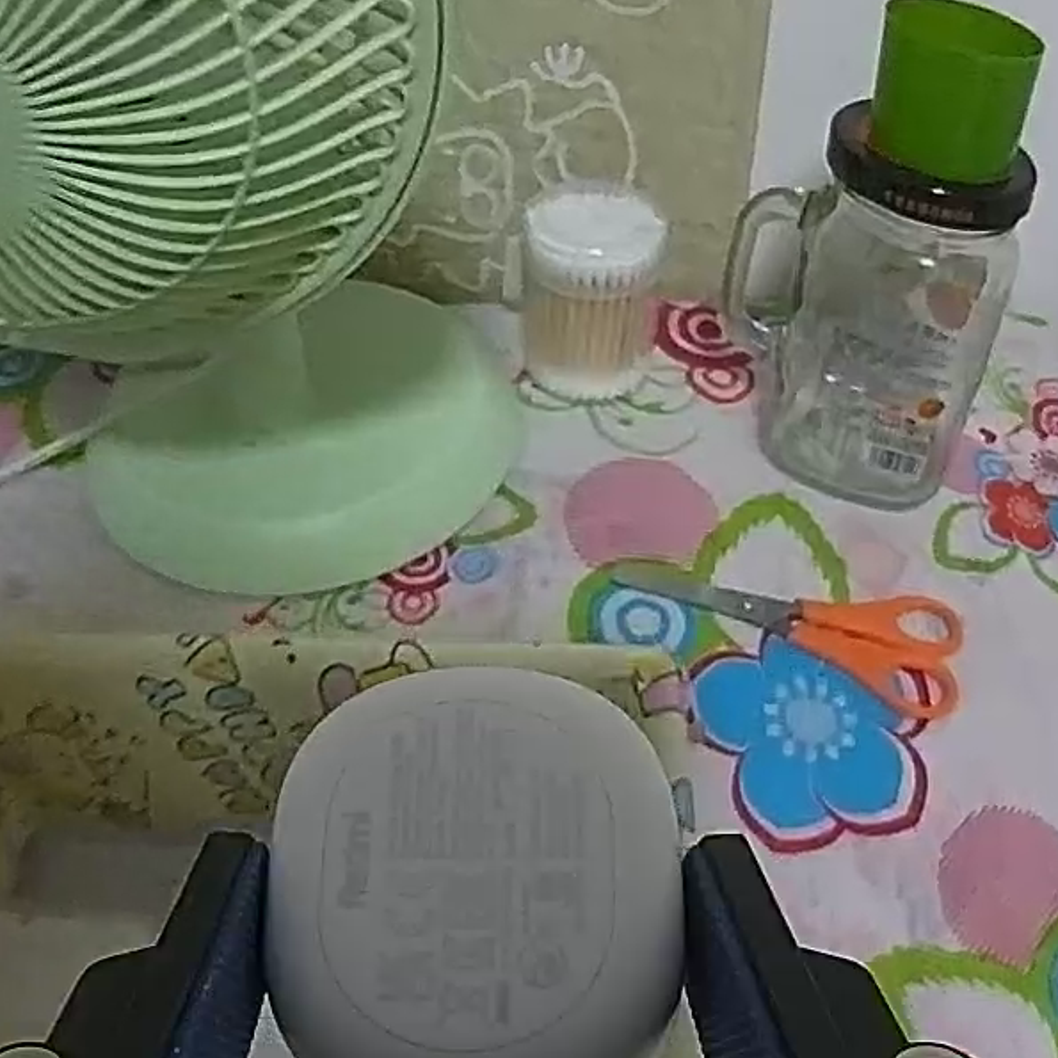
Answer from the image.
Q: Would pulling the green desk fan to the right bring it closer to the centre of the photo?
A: yes
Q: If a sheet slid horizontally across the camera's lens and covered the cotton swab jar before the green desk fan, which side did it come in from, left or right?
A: right
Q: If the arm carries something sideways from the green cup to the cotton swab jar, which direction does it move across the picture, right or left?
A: left
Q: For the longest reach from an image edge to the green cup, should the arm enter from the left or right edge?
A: left
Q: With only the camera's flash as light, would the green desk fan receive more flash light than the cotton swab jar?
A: yes
